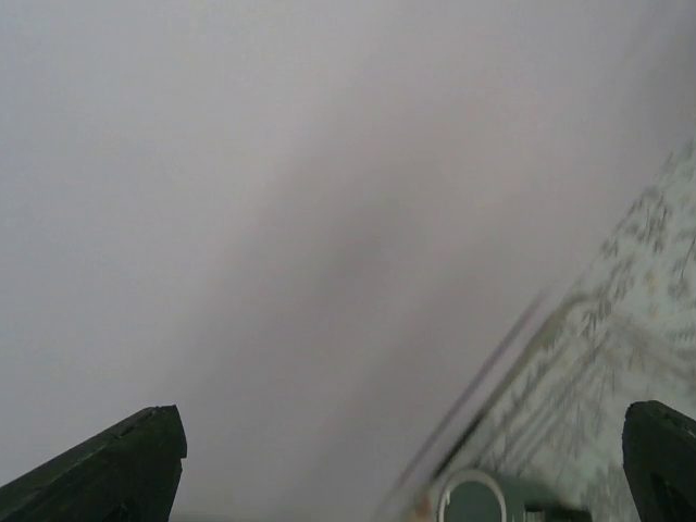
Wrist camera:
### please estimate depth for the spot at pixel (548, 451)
0.483 metres

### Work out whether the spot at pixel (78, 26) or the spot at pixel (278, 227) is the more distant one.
the spot at pixel (278, 227)

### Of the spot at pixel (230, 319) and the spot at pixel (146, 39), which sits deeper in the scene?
the spot at pixel (230, 319)

